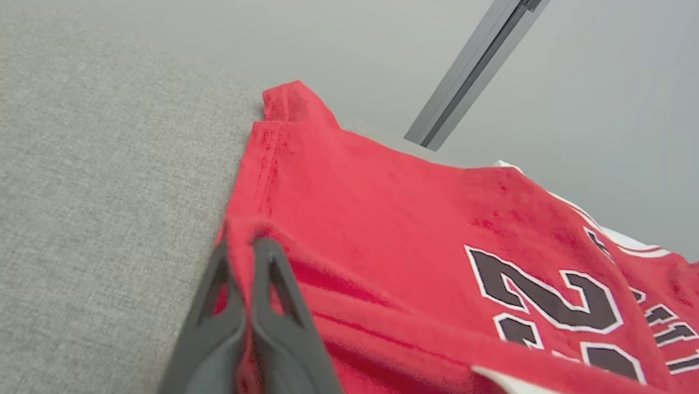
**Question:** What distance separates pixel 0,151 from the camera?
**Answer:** Around 7.3 inches

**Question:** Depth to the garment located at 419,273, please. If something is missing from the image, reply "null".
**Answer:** Around 9.9 inches

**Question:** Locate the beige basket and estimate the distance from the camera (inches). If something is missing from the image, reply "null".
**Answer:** null

